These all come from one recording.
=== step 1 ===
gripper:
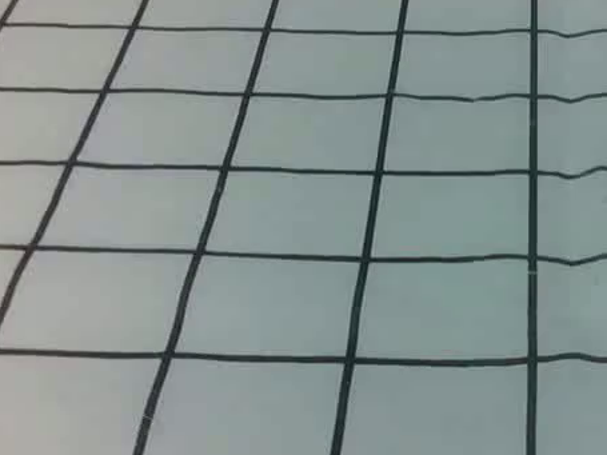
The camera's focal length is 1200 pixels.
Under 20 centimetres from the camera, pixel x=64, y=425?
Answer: No.
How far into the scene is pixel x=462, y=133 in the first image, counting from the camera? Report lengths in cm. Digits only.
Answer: 38.4
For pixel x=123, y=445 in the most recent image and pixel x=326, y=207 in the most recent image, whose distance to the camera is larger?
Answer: pixel x=326, y=207 in the most recent image
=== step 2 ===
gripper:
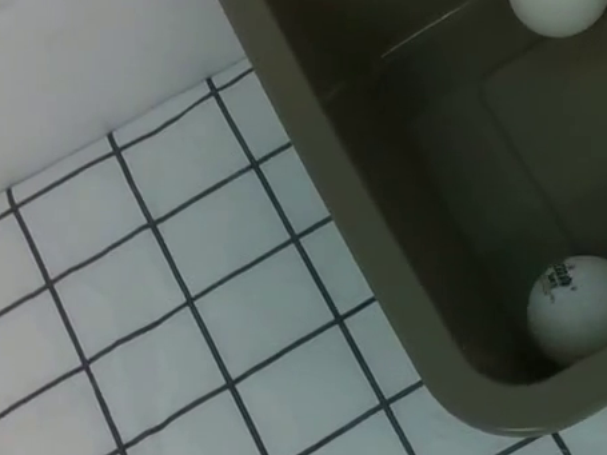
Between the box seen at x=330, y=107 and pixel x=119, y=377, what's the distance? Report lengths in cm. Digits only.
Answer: 14.7
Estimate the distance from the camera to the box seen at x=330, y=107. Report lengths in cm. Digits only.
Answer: 40.3
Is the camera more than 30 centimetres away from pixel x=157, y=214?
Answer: Yes.
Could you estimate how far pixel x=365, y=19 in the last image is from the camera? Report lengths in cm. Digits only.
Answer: 48.0
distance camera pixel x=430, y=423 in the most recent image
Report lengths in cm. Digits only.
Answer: 43.0
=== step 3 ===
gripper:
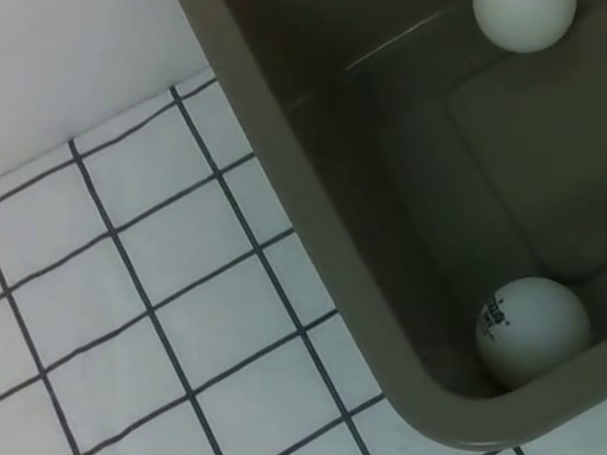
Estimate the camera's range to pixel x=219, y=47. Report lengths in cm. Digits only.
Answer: 41.0
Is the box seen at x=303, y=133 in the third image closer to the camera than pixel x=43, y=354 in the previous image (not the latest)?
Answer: Yes.
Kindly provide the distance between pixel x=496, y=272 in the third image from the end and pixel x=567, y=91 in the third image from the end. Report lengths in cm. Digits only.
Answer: 9.2
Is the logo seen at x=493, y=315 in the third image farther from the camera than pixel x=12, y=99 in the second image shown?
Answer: No.
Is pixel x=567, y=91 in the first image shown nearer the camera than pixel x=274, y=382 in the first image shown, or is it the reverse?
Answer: pixel x=274, y=382 in the first image shown
